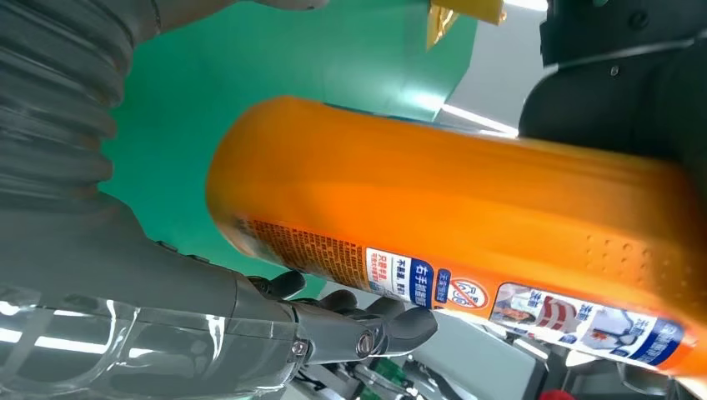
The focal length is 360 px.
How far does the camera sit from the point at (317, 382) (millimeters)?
2163
